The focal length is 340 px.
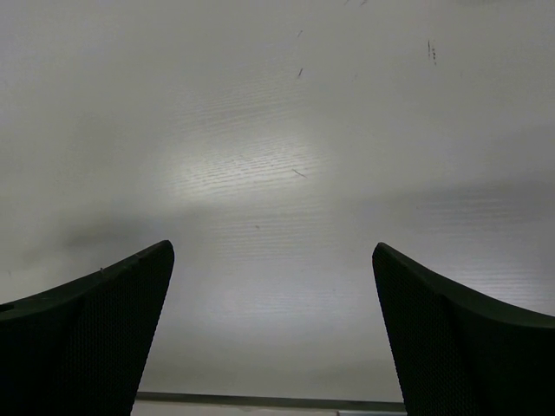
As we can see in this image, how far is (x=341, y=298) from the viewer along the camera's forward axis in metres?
0.34

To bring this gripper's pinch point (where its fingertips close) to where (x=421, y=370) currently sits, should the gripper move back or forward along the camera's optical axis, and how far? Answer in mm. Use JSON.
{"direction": "back", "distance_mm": 53}

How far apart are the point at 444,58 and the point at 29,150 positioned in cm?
48.1

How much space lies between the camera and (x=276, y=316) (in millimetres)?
367

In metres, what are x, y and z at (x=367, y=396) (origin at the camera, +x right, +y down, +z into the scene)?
(0.085, 0.199, 0.352)

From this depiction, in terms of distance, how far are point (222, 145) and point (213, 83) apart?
0.06m

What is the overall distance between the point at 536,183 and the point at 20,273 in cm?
60.7

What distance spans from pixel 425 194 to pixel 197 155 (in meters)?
0.23

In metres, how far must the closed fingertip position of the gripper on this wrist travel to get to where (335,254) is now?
0.20

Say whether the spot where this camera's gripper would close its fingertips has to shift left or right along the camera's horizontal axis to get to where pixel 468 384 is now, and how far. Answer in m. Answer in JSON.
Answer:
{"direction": "right", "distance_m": 0.045}

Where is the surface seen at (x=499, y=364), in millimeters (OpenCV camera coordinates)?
(39, 29, 61)

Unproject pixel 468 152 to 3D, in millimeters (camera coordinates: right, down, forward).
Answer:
(162, -46, 298)

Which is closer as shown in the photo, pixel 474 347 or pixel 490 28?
pixel 474 347

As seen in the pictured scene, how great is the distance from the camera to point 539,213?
29.0 centimetres

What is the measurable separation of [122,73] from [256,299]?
291 mm

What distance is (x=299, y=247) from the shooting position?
0.35 m

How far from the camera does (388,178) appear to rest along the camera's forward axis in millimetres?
318

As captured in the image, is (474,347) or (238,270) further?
(238,270)

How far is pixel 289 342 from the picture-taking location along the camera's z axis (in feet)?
1.20

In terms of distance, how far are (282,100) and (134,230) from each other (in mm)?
228

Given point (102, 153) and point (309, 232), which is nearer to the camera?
point (309, 232)

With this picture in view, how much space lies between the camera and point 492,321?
0.07 m

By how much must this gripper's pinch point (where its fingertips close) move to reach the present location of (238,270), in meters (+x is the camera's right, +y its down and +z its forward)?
(-0.045, 0.052, 0.222)

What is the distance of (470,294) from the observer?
91 mm

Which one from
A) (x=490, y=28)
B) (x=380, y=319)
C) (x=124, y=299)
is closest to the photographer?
(x=124, y=299)

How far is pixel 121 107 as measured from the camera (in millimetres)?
381

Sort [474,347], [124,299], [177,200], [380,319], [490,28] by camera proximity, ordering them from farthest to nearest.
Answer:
[177,200]
[380,319]
[490,28]
[124,299]
[474,347]
